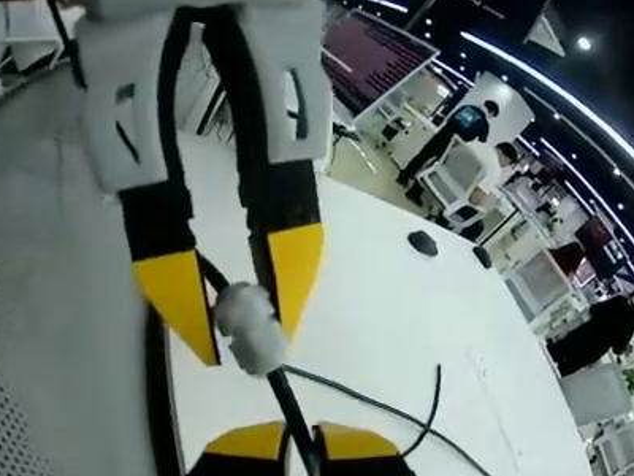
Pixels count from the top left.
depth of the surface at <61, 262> 10.6 inches
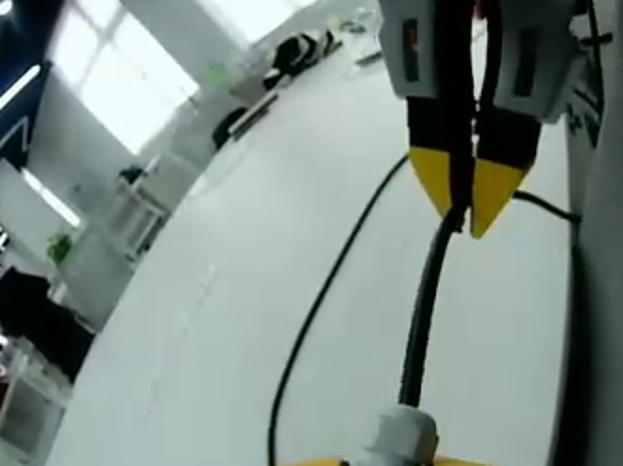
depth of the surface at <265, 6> 93.4 inches
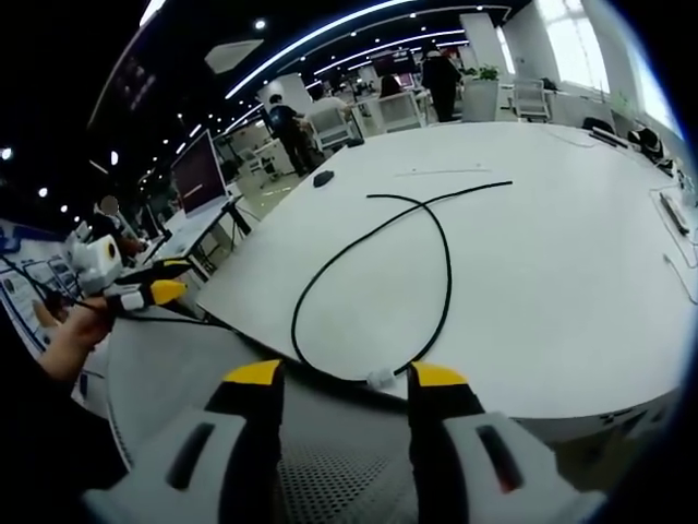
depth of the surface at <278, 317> 15.6 inches
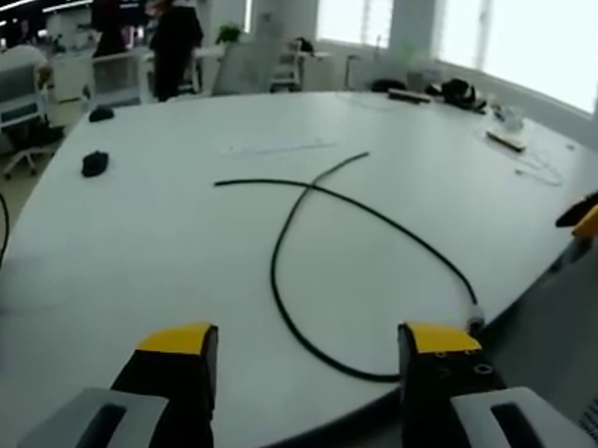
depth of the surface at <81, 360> 9.6 inches
